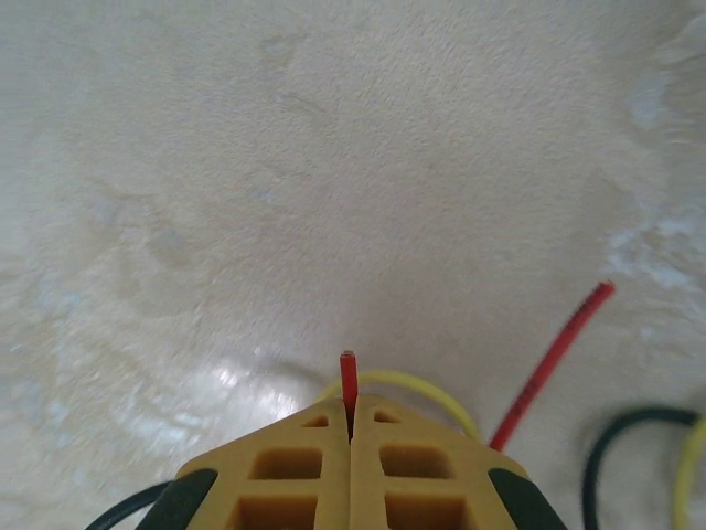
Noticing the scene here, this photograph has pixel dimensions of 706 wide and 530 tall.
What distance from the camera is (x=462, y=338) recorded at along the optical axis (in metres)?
0.105

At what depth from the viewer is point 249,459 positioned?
0.221 feet

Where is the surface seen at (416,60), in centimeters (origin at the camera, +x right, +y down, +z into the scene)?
(1.5, -4.7, 10.0)

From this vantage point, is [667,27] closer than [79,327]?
Yes

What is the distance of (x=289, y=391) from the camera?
11.3 cm

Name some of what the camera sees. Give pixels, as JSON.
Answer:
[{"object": "yellow wire", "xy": [410, 387]}, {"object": "red wire", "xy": [349, 378]}]

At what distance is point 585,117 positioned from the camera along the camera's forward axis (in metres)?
0.096

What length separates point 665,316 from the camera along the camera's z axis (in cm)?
9.8

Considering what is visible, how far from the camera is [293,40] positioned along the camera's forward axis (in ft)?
0.338

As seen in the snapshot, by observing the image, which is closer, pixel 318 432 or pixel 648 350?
pixel 318 432

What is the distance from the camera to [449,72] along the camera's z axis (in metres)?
0.099

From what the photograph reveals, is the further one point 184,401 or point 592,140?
point 184,401

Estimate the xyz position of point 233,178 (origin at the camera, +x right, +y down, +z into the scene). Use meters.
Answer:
(-0.029, -0.021, 0.109)

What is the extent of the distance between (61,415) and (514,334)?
0.127 m

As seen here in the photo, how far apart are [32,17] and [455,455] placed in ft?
0.470

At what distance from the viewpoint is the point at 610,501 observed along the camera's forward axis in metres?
0.105

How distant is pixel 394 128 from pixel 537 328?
58mm
